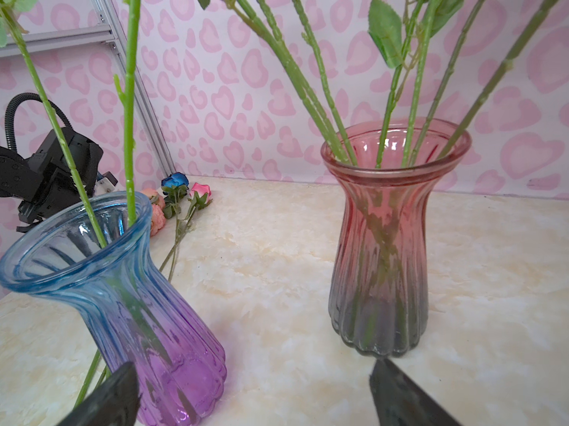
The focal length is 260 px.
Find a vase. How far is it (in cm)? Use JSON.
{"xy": [146, 328], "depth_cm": 20.2}
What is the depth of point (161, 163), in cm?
88.8
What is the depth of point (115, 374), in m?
0.084
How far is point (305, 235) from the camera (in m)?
0.476
